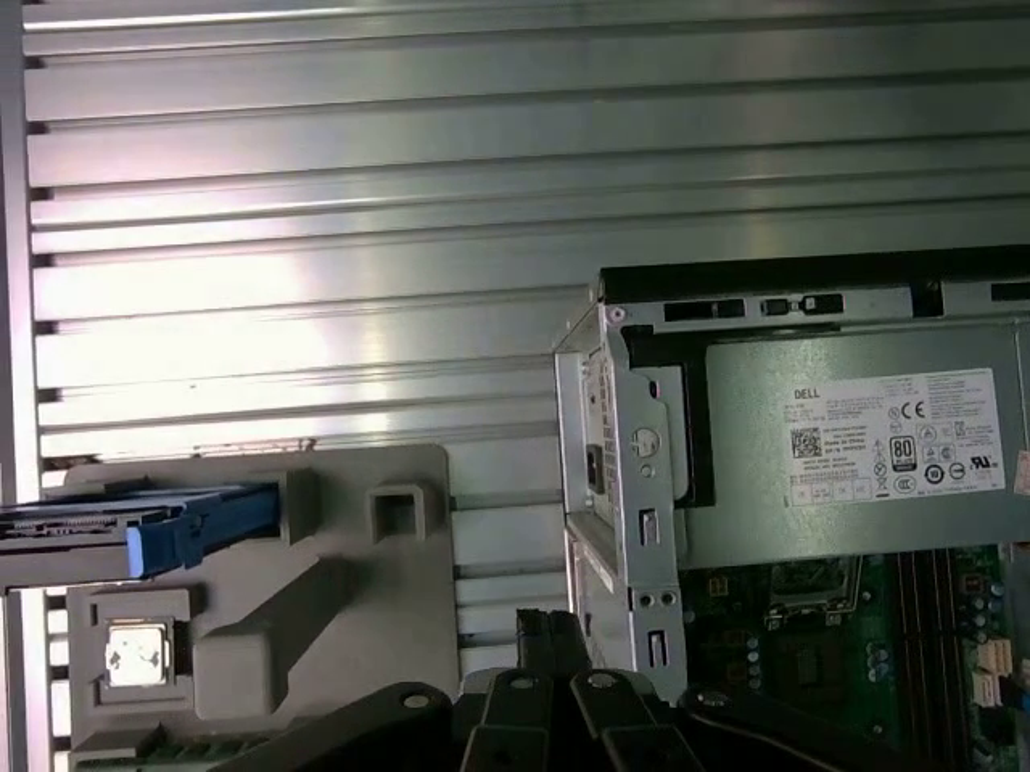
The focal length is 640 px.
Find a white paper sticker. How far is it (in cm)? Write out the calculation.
Pixel: (892, 438)
Endpoints: (786, 447), (998, 429)
Apparent size = √((998 - 786)² + (447 - 429)²) = 213 px
Real size ≈ 7.6 cm
Distance from the camera = focal length × real size / apparent size = 640 × 7.6 / 213 = 22.8 cm
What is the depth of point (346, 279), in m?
0.376
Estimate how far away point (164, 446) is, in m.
0.369
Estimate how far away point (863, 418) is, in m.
0.219
